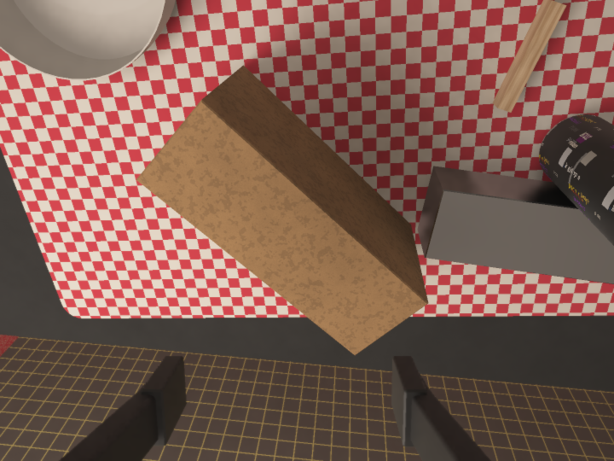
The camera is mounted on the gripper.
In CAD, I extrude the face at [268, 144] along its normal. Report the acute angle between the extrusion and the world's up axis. 90 deg.
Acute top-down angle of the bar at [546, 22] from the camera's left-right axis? 73 deg.
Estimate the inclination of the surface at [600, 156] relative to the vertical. 0 deg.
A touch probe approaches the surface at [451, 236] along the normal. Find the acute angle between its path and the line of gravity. 0 deg.
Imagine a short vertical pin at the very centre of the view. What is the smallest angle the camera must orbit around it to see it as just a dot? 29 deg.
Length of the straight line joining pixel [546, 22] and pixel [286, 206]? 8 inches.
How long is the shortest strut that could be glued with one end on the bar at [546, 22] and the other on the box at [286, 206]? 4 inches.
